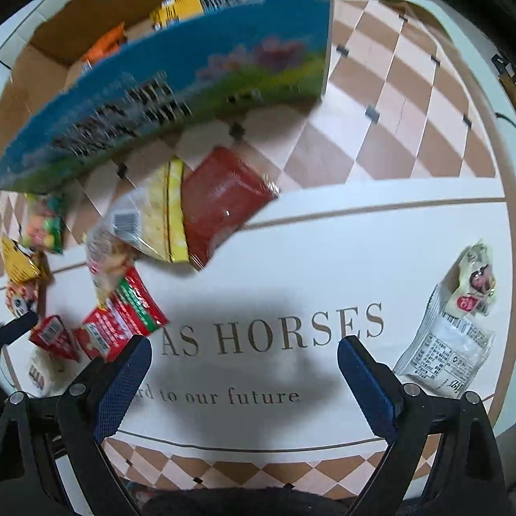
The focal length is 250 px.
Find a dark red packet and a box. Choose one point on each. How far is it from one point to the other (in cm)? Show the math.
Dark red packet: pixel (224, 192), depth ≈ 17.5 cm
Box: pixel (193, 67), depth ≈ 11.1 cm
Gap in the image plane ≈ 7.1 cm
Depth gap = 17.5 - 11.1 = 6.4 cm
Distance = √(gap in the image plane² + depth gap²) = √(7.1² + 6.4²) = 9.6 cm
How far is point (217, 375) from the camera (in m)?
0.198
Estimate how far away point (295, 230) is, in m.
0.175
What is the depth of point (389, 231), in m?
0.161
